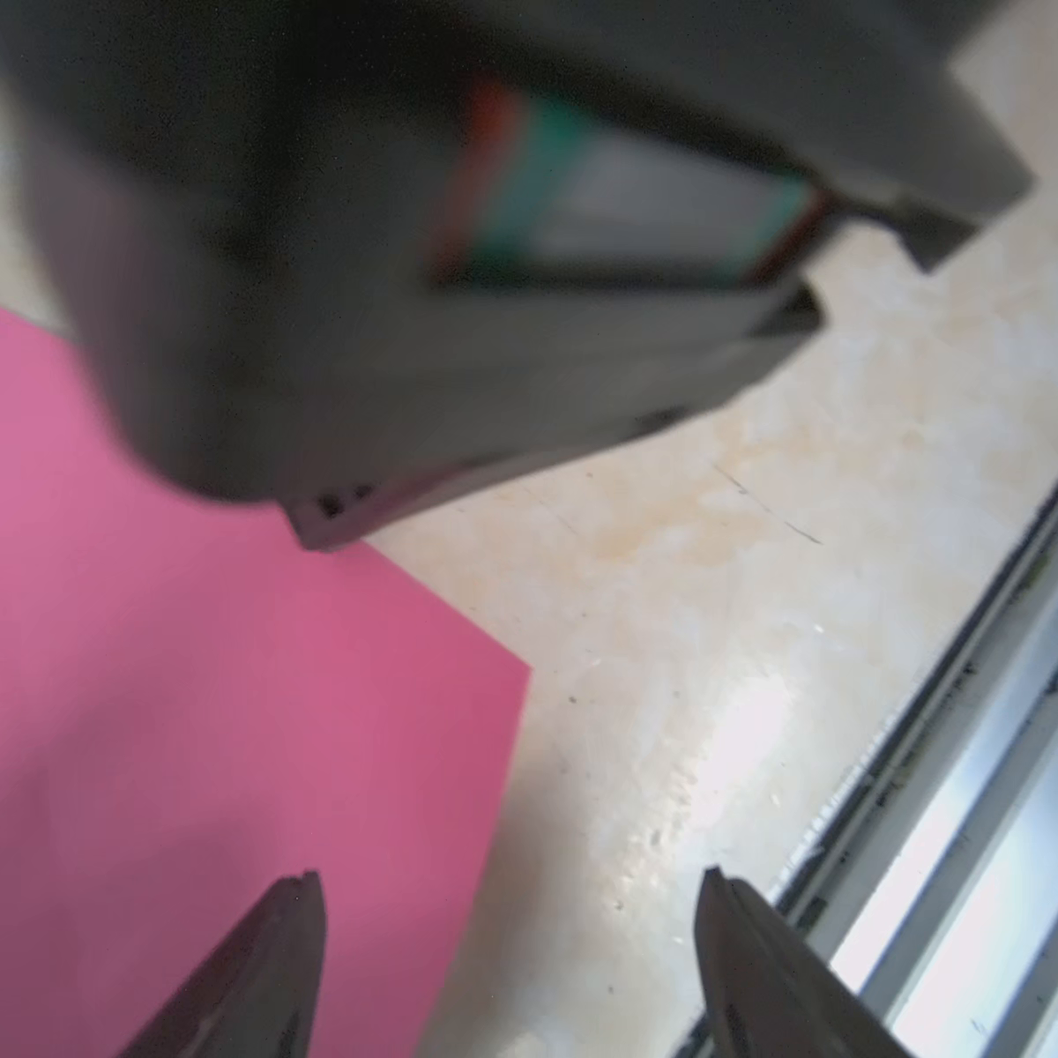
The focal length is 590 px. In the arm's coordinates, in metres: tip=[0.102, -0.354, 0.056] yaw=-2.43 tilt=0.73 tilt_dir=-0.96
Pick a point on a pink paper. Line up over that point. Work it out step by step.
Pink paper: at (40, 711)
Spot straight below the gripper: (468, 832)
Error right in the image ≈ -0.099 m
Error up in the image ≈ 0.026 m
Image right, in the arm's axes = (cos(yaw), sin(yaw)) = (cos(-2.43), sin(-2.43)) = (-0.757, -0.653)
Image up, in the arm's axes = (-sin(yaw), cos(yaw)) = (0.653, -0.757)
Move = error right · image right + error up · image up = -0.099 · (-0.757, -0.653) + 0.026 · (0.653, -0.757) = (0.092, 0.045) m
Goal = tip + move = (0.102, -0.354) + (0.092, 0.045) = (0.194, -0.309) m
Distance to move = √(0.092² + 0.045²) = 0.102 m
Lined up to begin with (within 0.02 m)? 0.102 ≥ 0.02, so no
